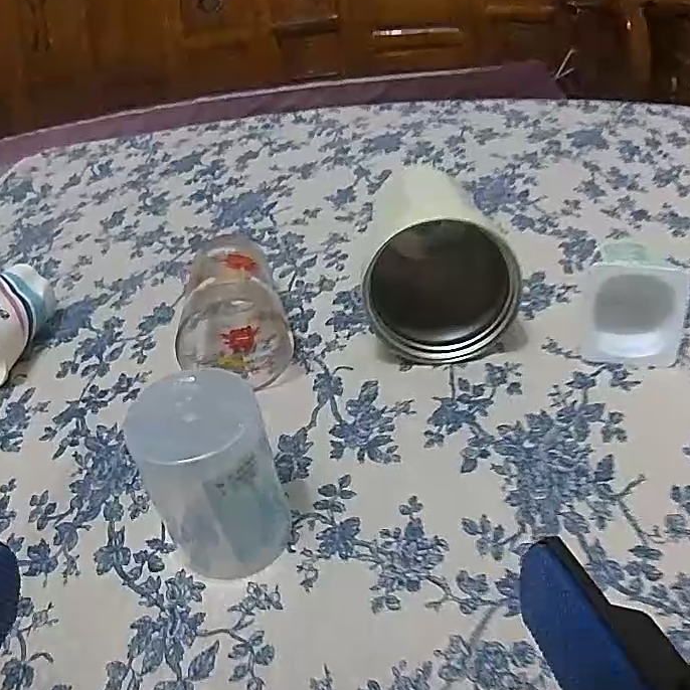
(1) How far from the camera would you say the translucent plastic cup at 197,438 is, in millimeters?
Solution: About 232 mm
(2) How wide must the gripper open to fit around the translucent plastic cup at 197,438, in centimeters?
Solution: About 5.1 cm
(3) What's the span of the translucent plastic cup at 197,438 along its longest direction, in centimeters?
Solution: About 9.4 cm
